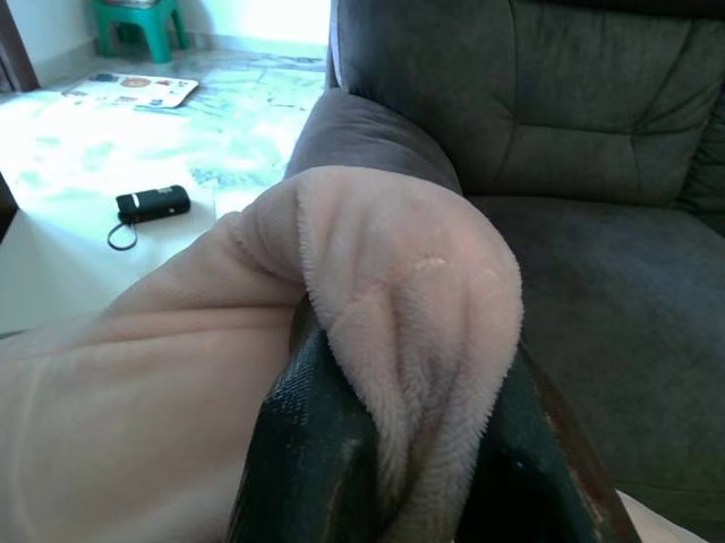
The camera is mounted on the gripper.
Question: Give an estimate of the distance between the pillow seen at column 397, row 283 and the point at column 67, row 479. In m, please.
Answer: 0.087 meters

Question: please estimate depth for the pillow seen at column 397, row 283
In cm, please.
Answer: 6.1 centimeters

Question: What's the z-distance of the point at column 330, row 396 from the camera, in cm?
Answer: 5.7 centimeters

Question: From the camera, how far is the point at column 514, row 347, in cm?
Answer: 6.1 centimeters

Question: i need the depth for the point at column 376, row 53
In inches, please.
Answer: 29.6 inches

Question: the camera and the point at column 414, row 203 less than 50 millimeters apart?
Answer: no

